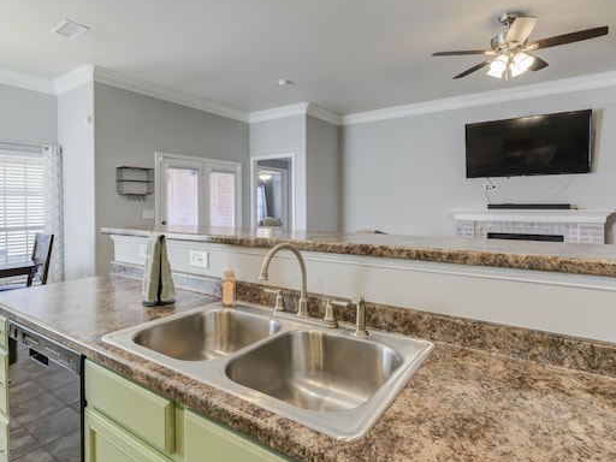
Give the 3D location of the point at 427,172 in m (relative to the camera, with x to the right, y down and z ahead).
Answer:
(1.70, -0.84, 5.52)

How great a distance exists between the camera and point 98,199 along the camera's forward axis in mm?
3913

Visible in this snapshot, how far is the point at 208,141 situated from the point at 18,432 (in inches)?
172

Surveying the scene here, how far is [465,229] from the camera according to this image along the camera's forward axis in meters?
5.13

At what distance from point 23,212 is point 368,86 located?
4354mm

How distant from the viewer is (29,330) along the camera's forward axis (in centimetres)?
139

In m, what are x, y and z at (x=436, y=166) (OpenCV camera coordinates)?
(1.79, -0.92, 5.45)

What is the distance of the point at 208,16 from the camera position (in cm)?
287

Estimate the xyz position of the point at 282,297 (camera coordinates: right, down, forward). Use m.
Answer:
(-0.11, 0.26, 1.50)

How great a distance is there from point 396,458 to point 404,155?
536cm

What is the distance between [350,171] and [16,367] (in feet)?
17.3

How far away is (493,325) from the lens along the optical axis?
1.17 m

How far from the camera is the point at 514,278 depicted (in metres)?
1.15

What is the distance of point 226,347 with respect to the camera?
154cm

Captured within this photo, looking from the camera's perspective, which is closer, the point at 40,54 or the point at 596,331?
the point at 596,331

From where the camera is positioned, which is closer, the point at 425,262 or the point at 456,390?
the point at 456,390

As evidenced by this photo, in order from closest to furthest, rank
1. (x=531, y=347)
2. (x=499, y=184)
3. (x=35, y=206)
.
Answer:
(x=531, y=347)
(x=35, y=206)
(x=499, y=184)

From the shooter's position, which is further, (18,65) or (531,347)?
(18,65)

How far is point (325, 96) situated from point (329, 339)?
4.36 metres

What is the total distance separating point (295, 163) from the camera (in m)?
5.51

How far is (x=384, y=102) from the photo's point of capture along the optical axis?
539 centimetres

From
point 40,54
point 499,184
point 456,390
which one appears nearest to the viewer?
point 456,390

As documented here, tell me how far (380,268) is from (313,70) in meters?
3.32
